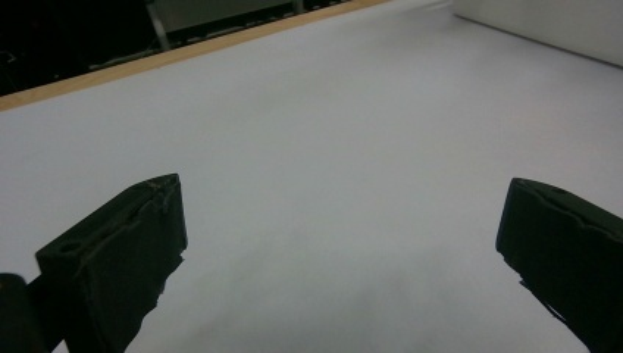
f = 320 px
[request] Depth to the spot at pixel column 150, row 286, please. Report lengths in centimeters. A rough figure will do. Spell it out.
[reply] Seven centimetres
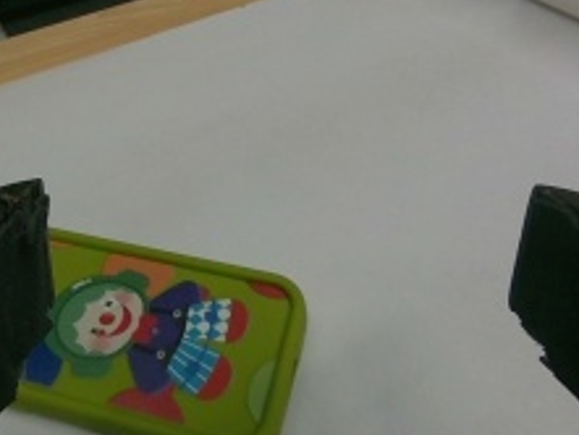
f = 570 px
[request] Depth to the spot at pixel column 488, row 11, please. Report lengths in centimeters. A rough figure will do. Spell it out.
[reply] Forty-two centimetres
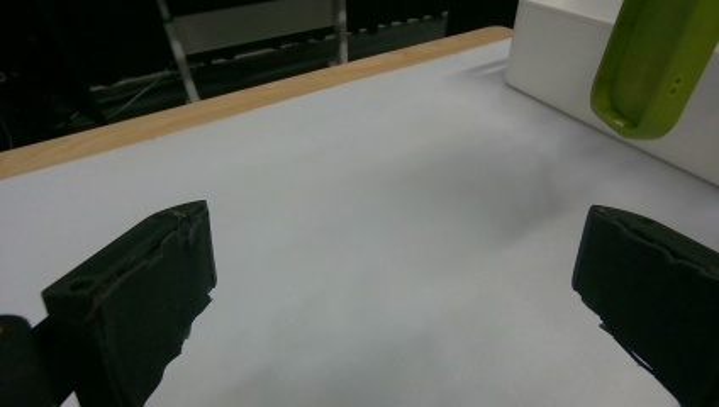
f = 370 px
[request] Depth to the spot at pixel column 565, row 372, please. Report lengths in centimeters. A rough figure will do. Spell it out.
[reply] Nineteen centimetres
